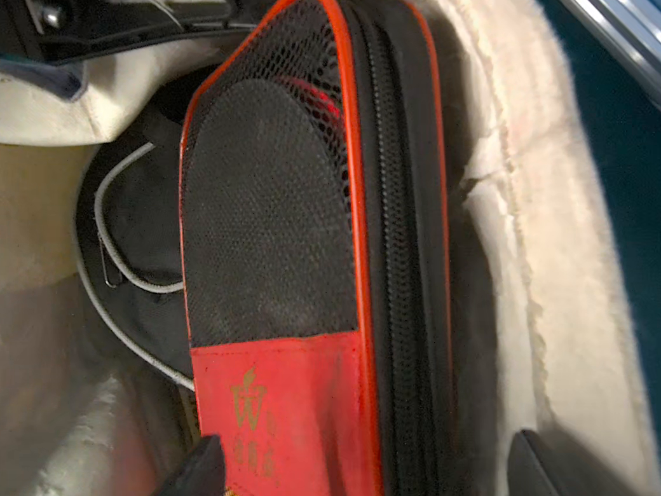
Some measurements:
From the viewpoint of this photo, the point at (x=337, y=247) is 11.3 cm away.
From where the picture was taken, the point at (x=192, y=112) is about 18.9 cm away.
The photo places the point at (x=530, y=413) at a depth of 9.9 cm.
